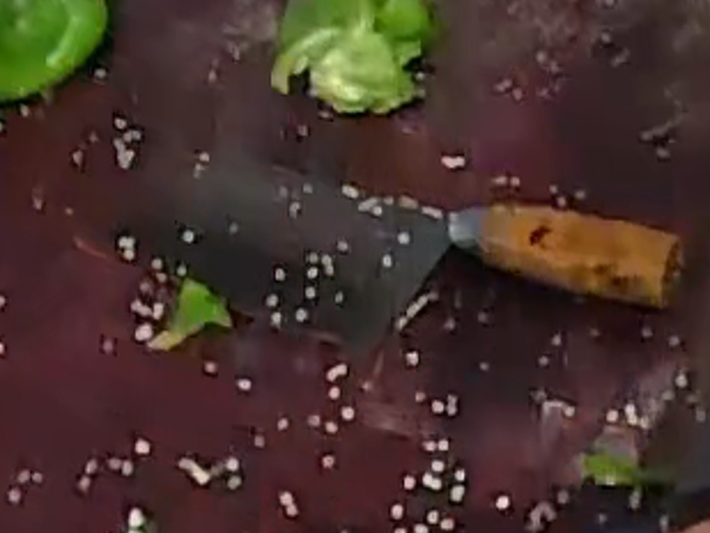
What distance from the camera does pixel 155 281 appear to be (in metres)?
0.59

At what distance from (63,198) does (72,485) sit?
15.9 centimetres

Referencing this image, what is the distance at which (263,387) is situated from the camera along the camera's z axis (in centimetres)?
55.2

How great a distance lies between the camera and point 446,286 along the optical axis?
1.870 feet

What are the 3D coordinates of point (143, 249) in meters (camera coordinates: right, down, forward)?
(-0.092, -0.008, 0.610)

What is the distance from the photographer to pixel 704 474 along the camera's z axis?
0.50 m

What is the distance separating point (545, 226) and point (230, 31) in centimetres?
22.6

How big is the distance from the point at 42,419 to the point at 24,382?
2.3cm

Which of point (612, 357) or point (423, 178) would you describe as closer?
point (612, 357)

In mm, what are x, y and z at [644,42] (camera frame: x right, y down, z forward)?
(148, -114, 680)

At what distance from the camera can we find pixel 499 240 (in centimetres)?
56.6

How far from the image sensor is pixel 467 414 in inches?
20.88

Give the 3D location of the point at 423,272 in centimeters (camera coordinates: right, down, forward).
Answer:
(2.9, 0.2, 57.5)

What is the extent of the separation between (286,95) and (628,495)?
260mm

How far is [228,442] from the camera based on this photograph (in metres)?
0.54

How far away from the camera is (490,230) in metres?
0.57

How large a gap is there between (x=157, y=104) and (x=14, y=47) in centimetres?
7.4

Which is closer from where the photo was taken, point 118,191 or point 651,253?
point 651,253

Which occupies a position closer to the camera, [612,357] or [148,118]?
[612,357]

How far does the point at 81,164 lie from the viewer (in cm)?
66.0

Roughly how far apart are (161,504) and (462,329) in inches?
5.33
